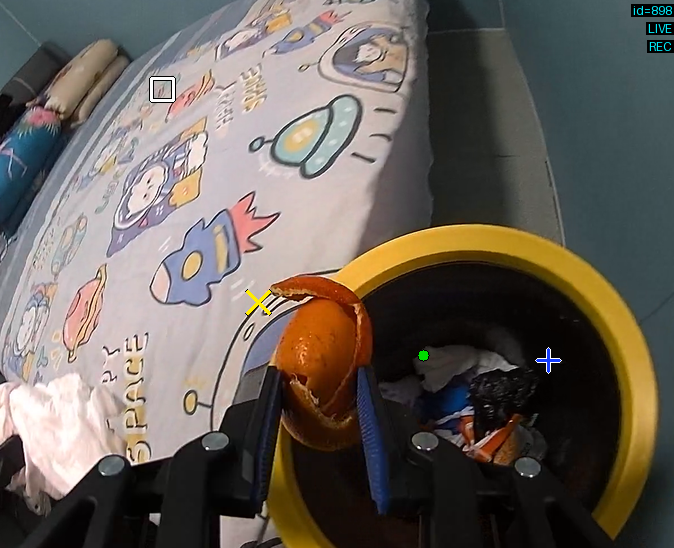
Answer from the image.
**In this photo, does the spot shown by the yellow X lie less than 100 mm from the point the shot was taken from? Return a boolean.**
False

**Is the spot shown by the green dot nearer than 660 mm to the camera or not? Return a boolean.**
True

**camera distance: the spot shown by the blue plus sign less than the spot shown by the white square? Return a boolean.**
True

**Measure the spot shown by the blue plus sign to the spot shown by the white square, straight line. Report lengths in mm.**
1167 mm

